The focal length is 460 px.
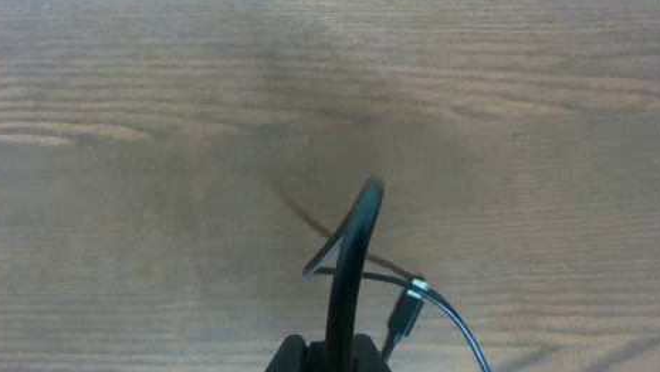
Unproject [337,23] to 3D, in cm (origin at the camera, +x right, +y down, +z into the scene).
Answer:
(0.6, -14.2, 40.5)

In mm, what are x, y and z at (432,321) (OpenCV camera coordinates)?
(72, 95, 321)

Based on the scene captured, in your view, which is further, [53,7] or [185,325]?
[53,7]

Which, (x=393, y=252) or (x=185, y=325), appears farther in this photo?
(x=393, y=252)

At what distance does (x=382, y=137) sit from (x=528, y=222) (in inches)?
5.09

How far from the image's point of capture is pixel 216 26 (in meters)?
0.40

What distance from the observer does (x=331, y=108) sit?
376 mm

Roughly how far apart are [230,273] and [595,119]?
0.32m

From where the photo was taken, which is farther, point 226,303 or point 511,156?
point 511,156

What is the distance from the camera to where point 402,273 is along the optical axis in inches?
13.06

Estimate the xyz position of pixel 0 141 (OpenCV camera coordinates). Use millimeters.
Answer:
(-255, -35, 354)

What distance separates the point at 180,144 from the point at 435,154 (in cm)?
19.9

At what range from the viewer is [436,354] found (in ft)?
1.03

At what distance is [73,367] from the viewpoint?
0.987ft

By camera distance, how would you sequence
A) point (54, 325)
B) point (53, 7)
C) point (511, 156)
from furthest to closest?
1. point (53, 7)
2. point (511, 156)
3. point (54, 325)

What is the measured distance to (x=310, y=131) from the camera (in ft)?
1.21

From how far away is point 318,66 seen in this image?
389 millimetres

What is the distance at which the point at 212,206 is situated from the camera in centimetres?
34.3

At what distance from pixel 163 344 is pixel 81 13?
0.29m

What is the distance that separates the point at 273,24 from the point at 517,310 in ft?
0.99

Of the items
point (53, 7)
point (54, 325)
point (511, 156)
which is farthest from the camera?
point (53, 7)

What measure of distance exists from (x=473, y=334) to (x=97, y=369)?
256mm

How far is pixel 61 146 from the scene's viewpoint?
1.163 ft
